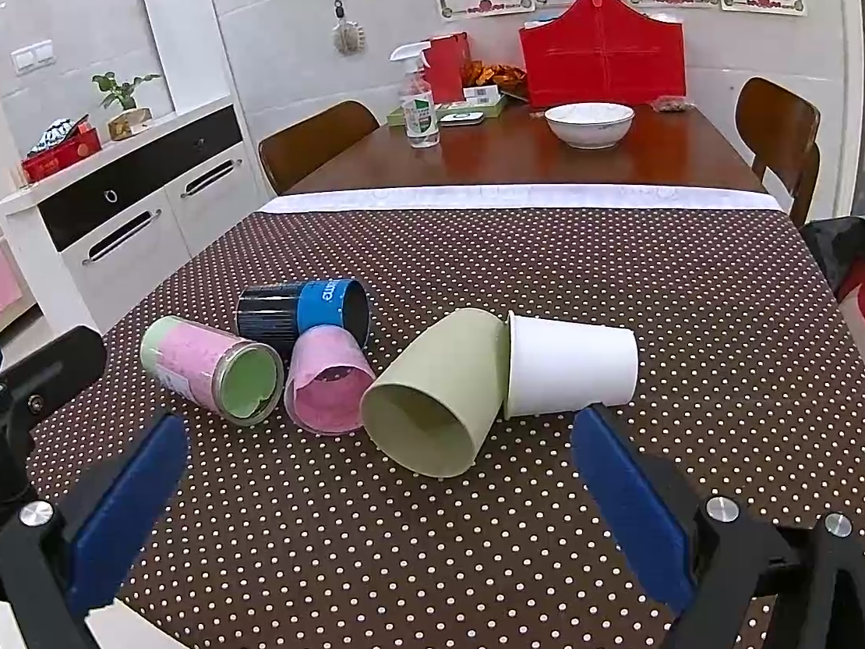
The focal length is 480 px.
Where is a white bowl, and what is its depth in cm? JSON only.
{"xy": [586, 126], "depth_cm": 73.5}
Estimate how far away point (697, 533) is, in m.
0.06
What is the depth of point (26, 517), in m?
0.06
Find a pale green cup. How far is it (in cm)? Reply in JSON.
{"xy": [443, 394], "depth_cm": 26.1}
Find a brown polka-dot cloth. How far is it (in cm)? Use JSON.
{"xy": [474, 619], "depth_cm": 20.2}
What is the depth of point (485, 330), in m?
0.32
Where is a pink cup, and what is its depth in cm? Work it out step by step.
Location: (330, 377)
Opposite edges: (319, 434), (341, 327)
Apparent span = √((341 - 319)² + (434 - 327)²) = 109 px
True span ≈ 8.3 cm
Depth = focal length × true span / apparent span = 480 × 8.3 / 109 = 36.6 cm
